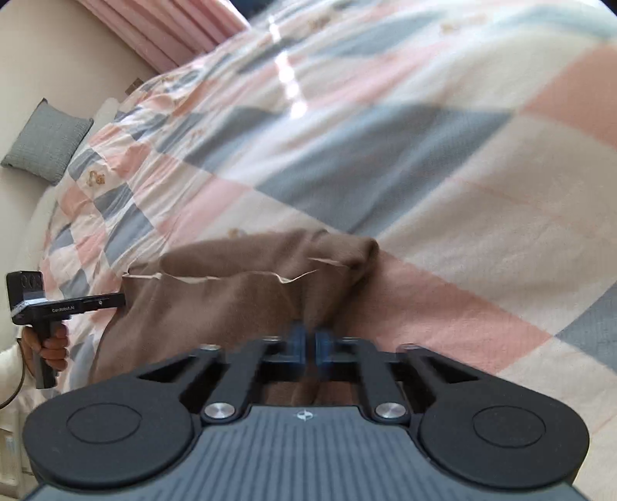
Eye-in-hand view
State how much farther from the camera the surface at (89, 147) is than the surface at (217, 236). (Unit: inches) Just the number. Answer: 17.8
Which is farther from the spot the photo was taken from, the surface at (226, 394) or the surface at (423, 329)? Answer: surface at (423, 329)
Work out how far the surface at (333, 268) is from the camera's viewpoint. (Unit: inches) Just the number. Answer: 6.3
